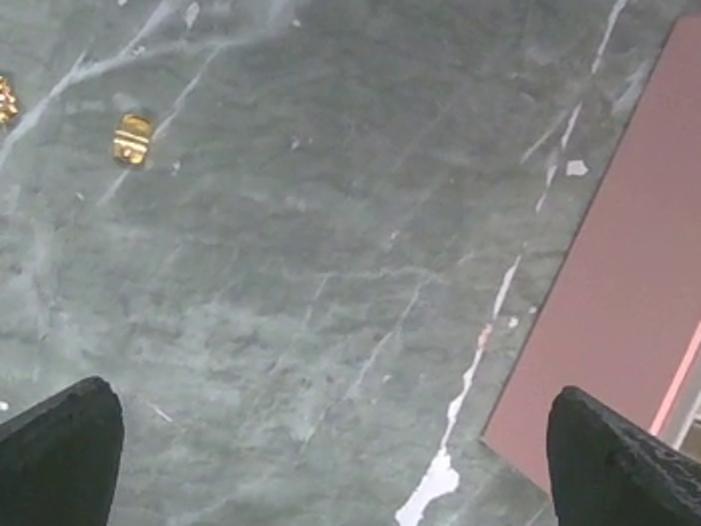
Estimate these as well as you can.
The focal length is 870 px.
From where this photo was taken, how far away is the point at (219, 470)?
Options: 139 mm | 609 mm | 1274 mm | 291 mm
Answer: 291 mm
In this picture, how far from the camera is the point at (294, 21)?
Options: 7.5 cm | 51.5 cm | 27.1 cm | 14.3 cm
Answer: 27.1 cm
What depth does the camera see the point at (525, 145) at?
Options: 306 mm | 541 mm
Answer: 306 mm
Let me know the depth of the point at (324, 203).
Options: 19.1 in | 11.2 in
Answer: 11.2 in
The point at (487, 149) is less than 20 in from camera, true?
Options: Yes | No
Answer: Yes
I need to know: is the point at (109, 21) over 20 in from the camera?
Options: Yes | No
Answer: No
